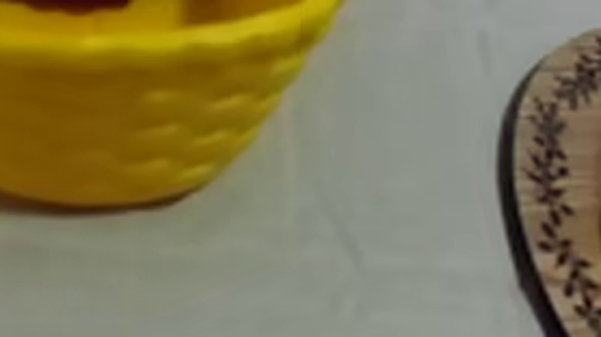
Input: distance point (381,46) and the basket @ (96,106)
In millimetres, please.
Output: 210 millimeters
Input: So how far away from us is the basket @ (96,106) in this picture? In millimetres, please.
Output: 275 millimeters
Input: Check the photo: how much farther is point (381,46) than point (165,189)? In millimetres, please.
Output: 105 millimeters
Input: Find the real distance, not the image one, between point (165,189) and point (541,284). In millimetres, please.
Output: 171 millimeters
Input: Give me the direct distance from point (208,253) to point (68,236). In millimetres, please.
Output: 60 millimeters
